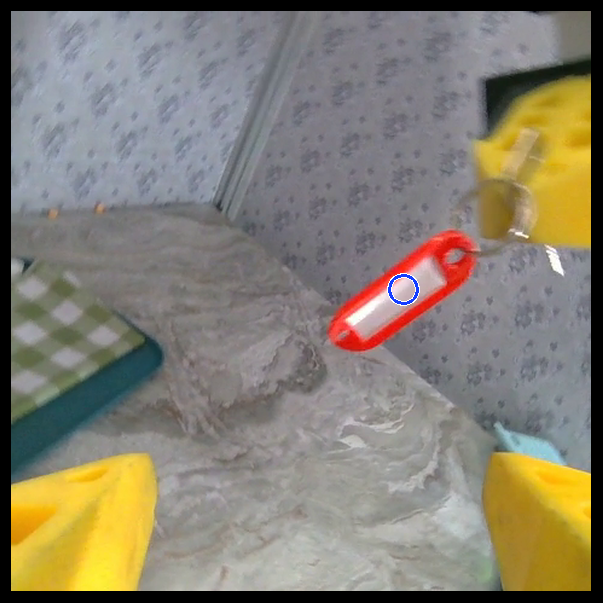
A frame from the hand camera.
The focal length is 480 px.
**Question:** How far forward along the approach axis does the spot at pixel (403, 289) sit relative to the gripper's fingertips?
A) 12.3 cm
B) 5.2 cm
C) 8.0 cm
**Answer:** B)

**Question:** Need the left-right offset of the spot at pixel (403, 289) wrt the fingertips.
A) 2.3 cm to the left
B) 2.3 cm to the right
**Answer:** B)

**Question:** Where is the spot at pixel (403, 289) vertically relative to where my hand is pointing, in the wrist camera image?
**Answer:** 1.8 cm up.

